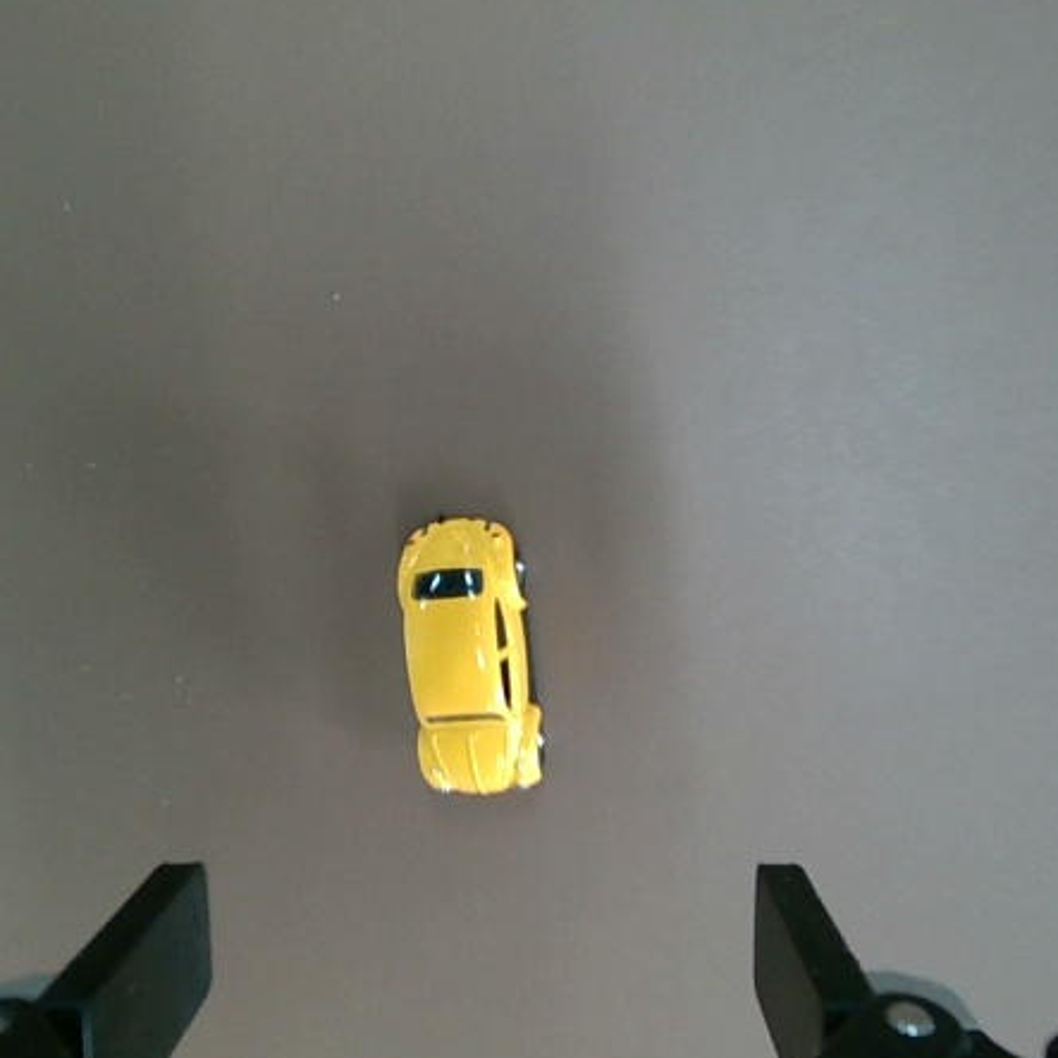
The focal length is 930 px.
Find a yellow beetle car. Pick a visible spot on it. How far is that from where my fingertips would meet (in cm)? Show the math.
Where the fingertips would meet: pixel (484, 880), depth ≈ 16.4 cm
Yellow beetle car: pixel (457, 569), depth ≈ 33.2 cm
Forward = object depth - fingertip depth = 33.2 - 16.4 = 16.8 cm
Right of the fingertips ≈ -2.0 cm
Down from the fingertips ≈ -4.8 cm
Total distance = √(forward² + right² + down²) = √(16.8² + (-2.0)² + (-4.8)²) = 17.6 cm
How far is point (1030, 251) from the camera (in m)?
0.32
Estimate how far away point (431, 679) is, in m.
0.33
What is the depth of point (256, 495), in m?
0.37
